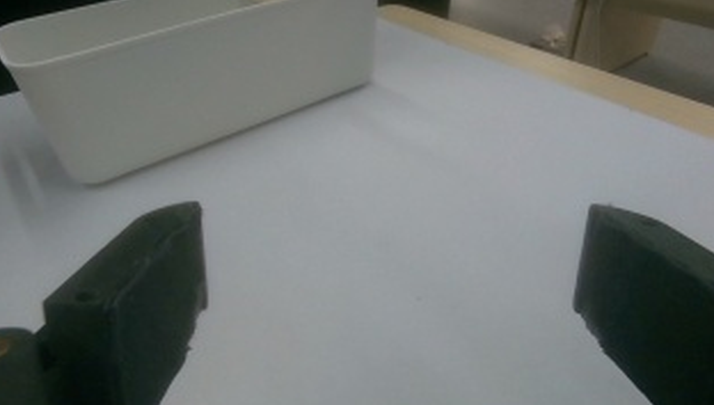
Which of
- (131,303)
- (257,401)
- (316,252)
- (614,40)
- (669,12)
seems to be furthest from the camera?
(614,40)

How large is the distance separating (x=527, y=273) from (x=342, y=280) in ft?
0.321

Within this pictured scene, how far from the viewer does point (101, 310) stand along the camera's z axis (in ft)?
0.202

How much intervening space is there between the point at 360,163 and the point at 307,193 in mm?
47

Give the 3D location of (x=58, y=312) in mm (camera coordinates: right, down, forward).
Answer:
(-38, 14, 62)

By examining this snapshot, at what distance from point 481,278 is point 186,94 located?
0.747 ft

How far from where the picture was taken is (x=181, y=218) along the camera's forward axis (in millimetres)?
89

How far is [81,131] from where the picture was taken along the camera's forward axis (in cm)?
30.9

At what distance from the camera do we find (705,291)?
0.228 feet

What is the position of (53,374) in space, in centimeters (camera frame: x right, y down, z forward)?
(-3.8, 2.2, 6.2)

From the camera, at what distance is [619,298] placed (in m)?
0.088

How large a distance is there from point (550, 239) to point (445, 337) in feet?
0.310

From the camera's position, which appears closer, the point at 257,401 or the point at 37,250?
the point at 257,401

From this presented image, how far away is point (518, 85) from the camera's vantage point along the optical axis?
43.6 cm

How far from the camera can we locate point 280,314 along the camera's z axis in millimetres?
249

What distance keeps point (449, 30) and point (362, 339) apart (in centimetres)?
47.5

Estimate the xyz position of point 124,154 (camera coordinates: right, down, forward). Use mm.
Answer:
(-158, -33, 334)

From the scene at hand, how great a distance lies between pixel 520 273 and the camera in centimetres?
26.5

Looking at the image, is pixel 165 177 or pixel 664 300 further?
pixel 165 177

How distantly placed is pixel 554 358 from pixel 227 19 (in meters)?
0.279

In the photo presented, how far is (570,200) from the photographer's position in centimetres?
31.1

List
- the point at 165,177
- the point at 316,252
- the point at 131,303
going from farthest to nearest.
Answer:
the point at 165,177 → the point at 316,252 → the point at 131,303

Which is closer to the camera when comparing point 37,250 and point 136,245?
point 136,245
